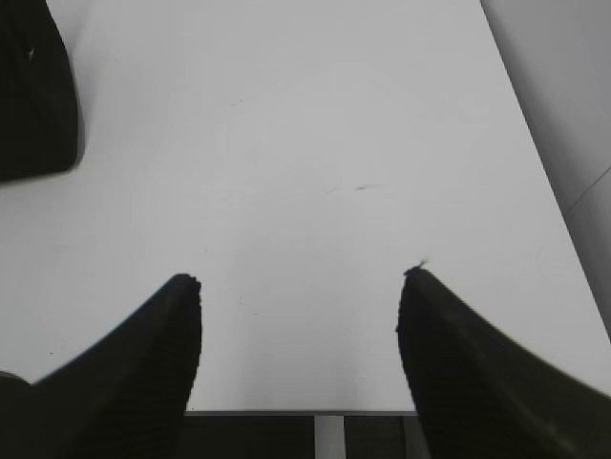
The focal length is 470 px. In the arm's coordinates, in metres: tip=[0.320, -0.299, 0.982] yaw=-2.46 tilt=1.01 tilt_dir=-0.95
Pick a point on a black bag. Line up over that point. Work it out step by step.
Black bag: pixel (39, 107)
Going straight down, the gripper lands at: (267, 437)
Gap right in the picture ≈ -0.169 m
Gap up in the picture ≈ 0.204 m
Picture right, in the arm's axes = (cos(yaw), sin(yaw)) = (cos(-2.46), sin(-2.46)) = (-0.777, -0.630)
Picture up, in the arm's axes = (-sin(yaw), cos(yaw)) = (0.630, -0.777)
Move = gap right * picture right + gap up * picture up = -0.169 * (-0.777, -0.630) + 0.204 * (0.630, -0.777) = (0.260, -0.052) m
Goal = tip + move = (0.320, -0.299) + (0.260, -0.052) = (0.580, -0.351) m
Distance to move = sqrt(0.260^2 + (-0.052)^2) = 0.265 m
Lined up before the move (within 0.02 m)? 0.265 >= 0.02, so no
